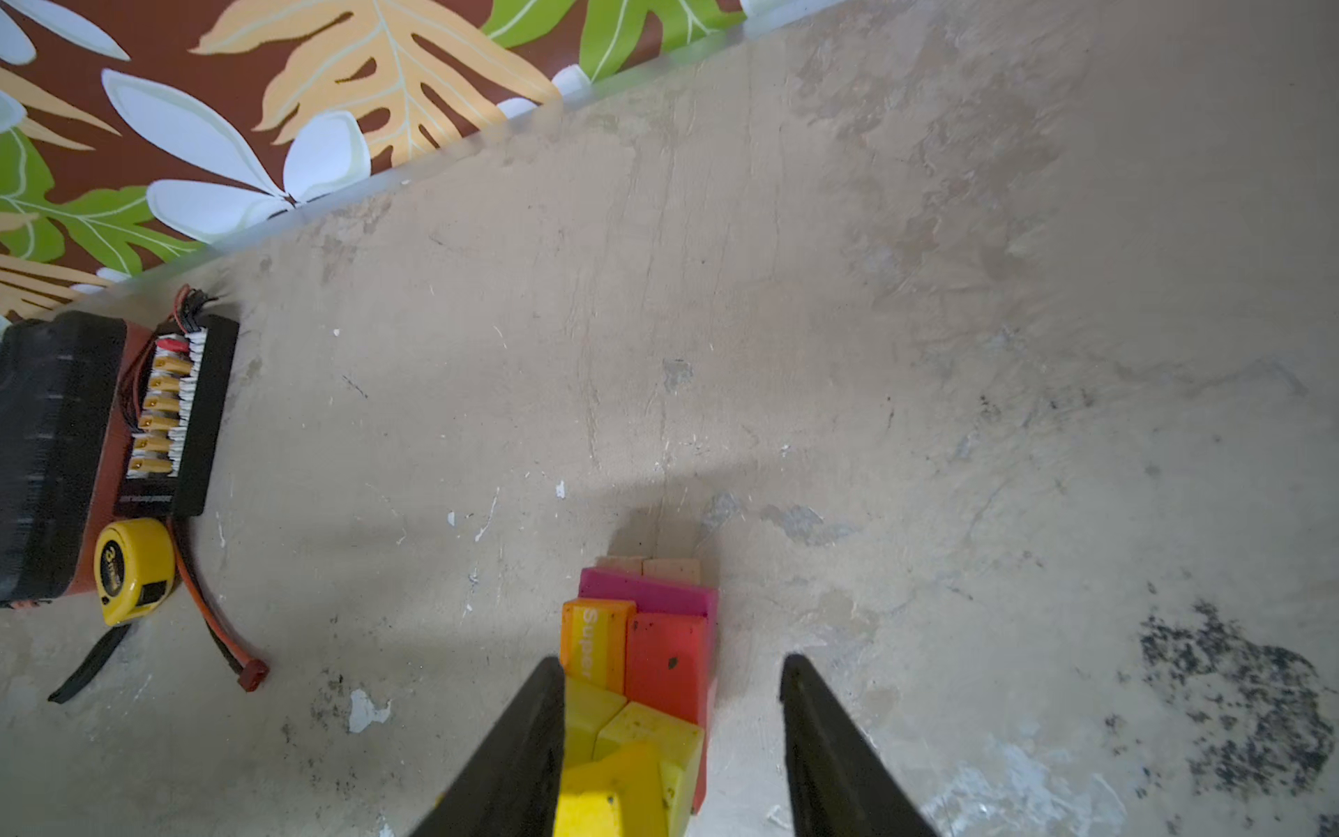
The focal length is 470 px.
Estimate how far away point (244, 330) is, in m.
0.363
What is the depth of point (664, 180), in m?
0.274
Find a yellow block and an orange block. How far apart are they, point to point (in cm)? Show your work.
Yellow block: pixel (611, 789), depth ≈ 12.0 cm
Orange block: pixel (593, 646), depth ≈ 18.6 cm
Difference across the image ≈ 1.6 cm
Depth difference = 18.6 - 12.0 = 6.6 cm
Distance = √(difference across the image² + depth difference²) = √(1.6² + 6.6²) = 6.8 cm
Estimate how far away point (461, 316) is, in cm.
30.0
